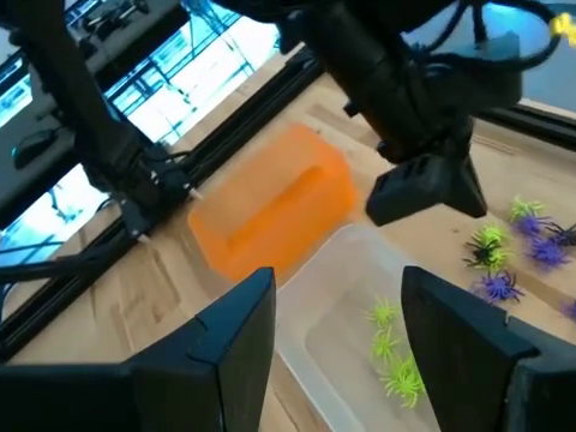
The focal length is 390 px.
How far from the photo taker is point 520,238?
332 millimetres

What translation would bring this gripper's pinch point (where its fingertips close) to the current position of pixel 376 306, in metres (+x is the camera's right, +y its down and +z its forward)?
(0.068, 0.067, 0.256)

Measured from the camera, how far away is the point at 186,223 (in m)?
0.605

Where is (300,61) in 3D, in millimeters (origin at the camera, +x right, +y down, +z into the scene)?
(23, -271, 682)

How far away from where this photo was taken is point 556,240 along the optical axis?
313 mm

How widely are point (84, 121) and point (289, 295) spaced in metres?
0.330

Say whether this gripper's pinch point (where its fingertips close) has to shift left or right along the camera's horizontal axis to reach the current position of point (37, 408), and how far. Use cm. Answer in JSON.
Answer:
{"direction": "left", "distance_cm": 3.9}

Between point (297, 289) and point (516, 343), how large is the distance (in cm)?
30.1

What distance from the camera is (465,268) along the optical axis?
343 millimetres

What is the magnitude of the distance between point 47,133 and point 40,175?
10.8 cm

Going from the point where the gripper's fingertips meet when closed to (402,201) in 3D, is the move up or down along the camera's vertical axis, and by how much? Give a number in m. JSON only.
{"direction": "up", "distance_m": 0.028}

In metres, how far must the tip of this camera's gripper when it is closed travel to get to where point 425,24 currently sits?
0.207

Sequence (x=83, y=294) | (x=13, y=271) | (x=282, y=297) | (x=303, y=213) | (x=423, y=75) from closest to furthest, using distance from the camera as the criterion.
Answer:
1. (x=423, y=75)
2. (x=282, y=297)
3. (x=303, y=213)
4. (x=13, y=271)
5. (x=83, y=294)

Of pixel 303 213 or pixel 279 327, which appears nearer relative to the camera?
pixel 279 327

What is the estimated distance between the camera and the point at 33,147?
3.082ft

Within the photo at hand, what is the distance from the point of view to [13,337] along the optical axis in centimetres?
63.0

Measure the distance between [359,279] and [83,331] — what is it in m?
0.426

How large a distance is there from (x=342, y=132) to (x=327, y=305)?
0.261 m

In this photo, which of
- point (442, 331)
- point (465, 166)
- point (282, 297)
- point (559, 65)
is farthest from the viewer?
point (559, 65)

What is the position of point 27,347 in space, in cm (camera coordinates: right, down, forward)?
(-40.9, 20.7, 62.7)

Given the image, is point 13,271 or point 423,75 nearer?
point 423,75

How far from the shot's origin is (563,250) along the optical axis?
307 mm

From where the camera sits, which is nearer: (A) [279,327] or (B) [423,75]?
(B) [423,75]

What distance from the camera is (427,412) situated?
0.961 ft

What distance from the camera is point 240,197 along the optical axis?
51.5cm

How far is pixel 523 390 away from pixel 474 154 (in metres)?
0.403

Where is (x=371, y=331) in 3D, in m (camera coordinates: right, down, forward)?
(0.077, 0.106, 0.353)
